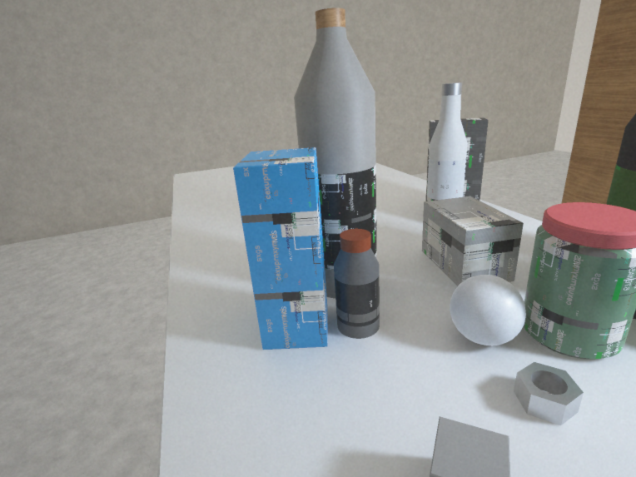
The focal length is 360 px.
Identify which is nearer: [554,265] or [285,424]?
[285,424]

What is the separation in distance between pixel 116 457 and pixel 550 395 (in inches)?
56.05

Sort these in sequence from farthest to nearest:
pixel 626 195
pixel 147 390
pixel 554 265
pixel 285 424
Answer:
pixel 147 390, pixel 626 195, pixel 554 265, pixel 285 424

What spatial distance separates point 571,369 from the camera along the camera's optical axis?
31.6 centimetres

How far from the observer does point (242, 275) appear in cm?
51.8

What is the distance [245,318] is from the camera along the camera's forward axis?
42.3cm

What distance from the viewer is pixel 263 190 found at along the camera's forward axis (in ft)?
0.994

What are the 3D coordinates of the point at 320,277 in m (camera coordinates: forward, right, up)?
(0.335, 0.002, -0.036)

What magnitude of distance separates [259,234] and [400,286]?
22.1 centimetres

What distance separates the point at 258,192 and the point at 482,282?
0.717 feet

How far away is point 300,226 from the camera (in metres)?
0.315

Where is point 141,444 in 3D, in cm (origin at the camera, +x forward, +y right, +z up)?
(127.2, -61.1, -70.9)

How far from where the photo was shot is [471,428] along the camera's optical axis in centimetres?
22.6

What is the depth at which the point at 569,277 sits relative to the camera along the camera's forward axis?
0.301 meters

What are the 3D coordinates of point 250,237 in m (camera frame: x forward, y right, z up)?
(0.320, -0.059, 0.001)

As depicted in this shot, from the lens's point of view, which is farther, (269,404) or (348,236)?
(348,236)

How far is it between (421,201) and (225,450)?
61.5cm

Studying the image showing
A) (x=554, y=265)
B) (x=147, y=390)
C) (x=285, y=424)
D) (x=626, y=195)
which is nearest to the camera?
(x=285, y=424)

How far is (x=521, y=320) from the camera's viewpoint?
322 millimetres

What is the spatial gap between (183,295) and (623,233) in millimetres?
467

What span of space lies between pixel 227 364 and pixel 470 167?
0.537 metres

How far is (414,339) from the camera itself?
1.206 ft
